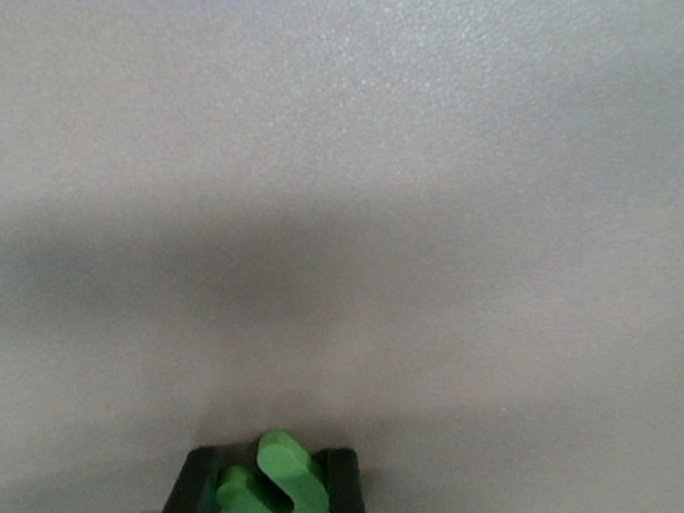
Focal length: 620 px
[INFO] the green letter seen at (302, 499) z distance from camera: 14.6 centimeters
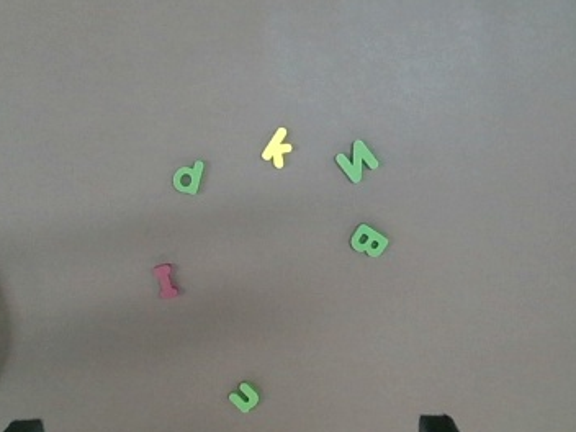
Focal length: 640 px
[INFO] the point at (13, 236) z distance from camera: 60.0 centimeters
